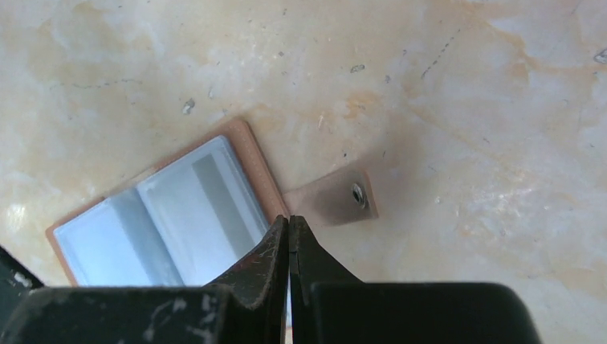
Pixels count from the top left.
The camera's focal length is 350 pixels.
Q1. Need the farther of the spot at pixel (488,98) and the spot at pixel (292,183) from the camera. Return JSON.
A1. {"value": "spot at pixel (292,183)"}

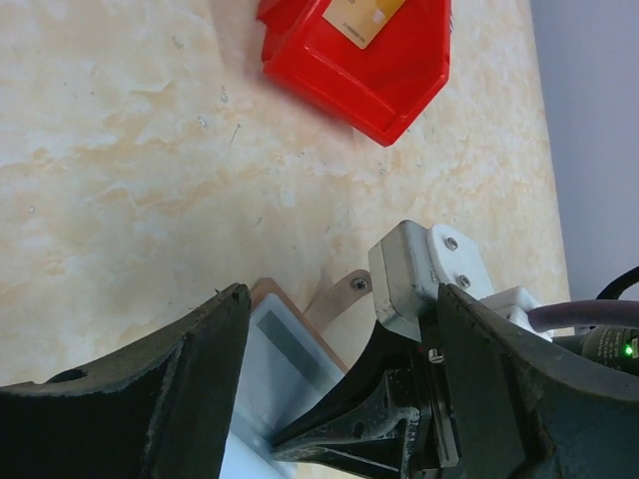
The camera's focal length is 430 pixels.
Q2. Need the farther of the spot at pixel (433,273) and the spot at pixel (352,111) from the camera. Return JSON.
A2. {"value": "spot at pixel (352,111)"}

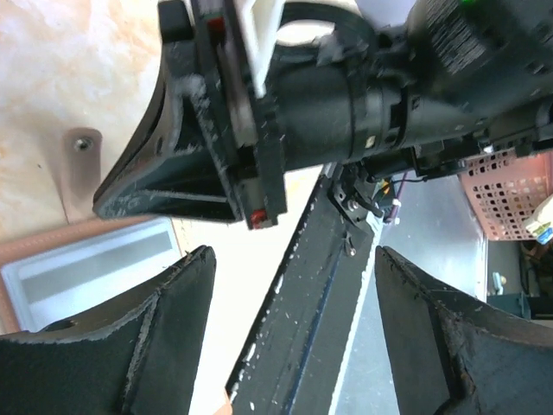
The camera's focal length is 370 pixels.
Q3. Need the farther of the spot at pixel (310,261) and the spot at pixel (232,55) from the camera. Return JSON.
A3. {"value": "spot at pixel (310,261)"}

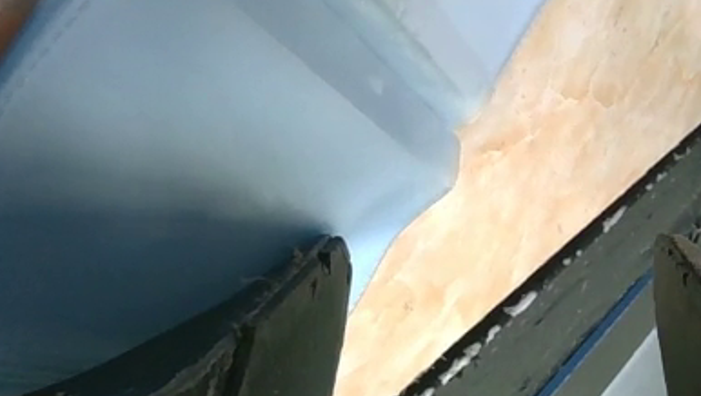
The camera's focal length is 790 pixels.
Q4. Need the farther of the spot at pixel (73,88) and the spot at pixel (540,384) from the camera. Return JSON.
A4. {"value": "spot at pixel (540,384)"}

